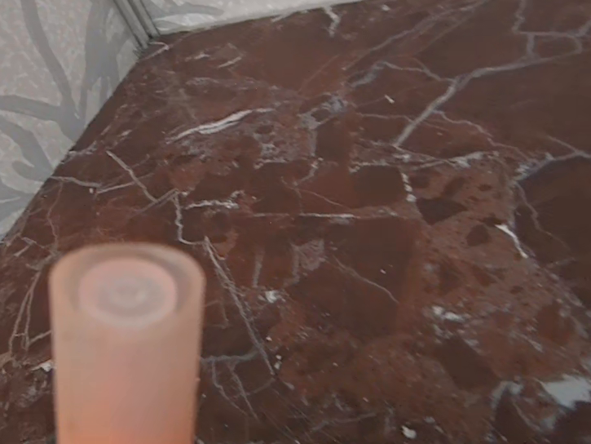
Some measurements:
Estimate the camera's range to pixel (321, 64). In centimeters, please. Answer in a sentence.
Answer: The depth of pixel (321, 64) is 59.3 cm.
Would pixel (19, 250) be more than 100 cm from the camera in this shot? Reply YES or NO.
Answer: NO
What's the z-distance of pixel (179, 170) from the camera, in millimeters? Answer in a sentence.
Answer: The camera sees pixel (179, 170) at a depth of 567 mm.
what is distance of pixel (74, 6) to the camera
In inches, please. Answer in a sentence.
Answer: Seen from the camera, pixel (74, 6) lies at a depth of 28.7 in.
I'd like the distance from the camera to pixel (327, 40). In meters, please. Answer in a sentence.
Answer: In this image, the depth of pixel (327, 40) is roughly 0.619 m.
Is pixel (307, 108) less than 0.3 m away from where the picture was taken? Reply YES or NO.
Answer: NO
